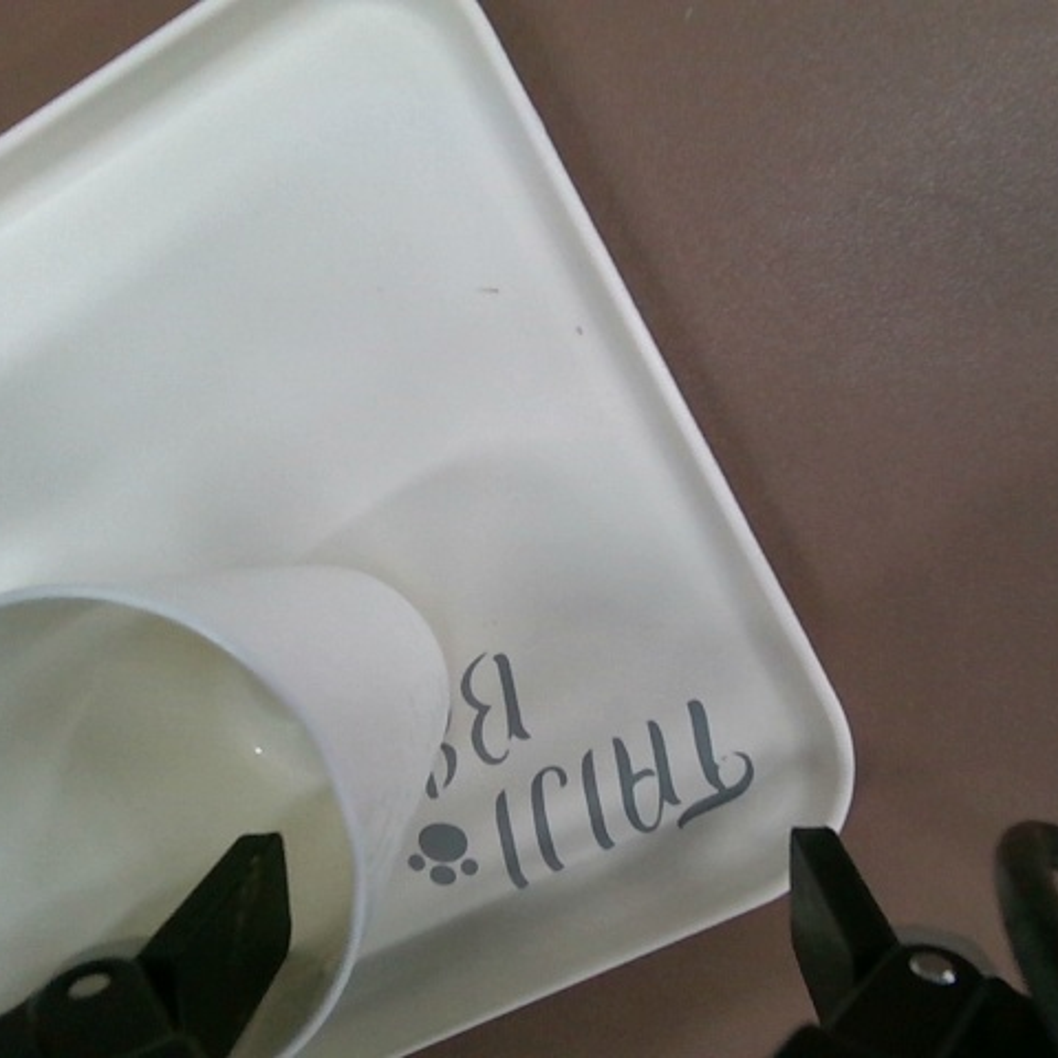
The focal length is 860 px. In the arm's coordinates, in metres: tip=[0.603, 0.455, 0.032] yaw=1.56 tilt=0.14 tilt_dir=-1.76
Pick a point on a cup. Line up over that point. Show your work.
Cup: pixel (87, 739)
Going straight down, the gripper lands at: (563, 782)
Error right in the image: about -0.084 m
Error up in the image: about 0.021 m
Image right, in the arm's axes = (cos(yaw), sin(yaw)) = (cos(1.56), sin(1.56)) = (0.011, 1.000)
Image up, in the arm's axes = (-sin(yaw), cos(yaw)) = (-1.000, 0.011)
Move = error right * image right + error up * image up = -0.084 * (0.011, 1.000) + 0.021 * (-1.000, 0.011) = (-0.022, -0.084) m
Goal = tip + move = (0.603, 0.455) + (-0.022, -0.084) = (0.581, 0.371) m
Length of the move = sqrt((-0.022)^2 + (-0.084)^2) = 0.087 m
Lined up to begin with (within 0.02 m)? 0.087 >= 0.02, so no
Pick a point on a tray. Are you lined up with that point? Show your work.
Tray: pixel (276, 298)
Going straight down, the gripper lands at: (563, 782)
Error right in the image: about -0.062 m
Error up in the image: about 0.109 m
Image right, in the arm's axes = (cos(yaw), sin(yaw)) = (cos(1.56), sin(1.56)) = (0.011, 1.000)
Image up, in the arm's axes = (-sin(yaw), cos(yaw)) = (-1.000, 0.011)
Move = error right * image right + error up * image up = -0.062 * (0.011, 1.000) + 0.109 * (-1.000, 0.011) = (-0.110, -0.061) m
Goal = tip + move = (0.603, 0.455) + (-0.110, -0.061) = (0.493, 0.394) m
Length of the move = sqrt((-0.110)^2 + (-0.061)^2) = 0.126 m
Lined up (within 0.02 m)? 0.126 >= 0.02, so no
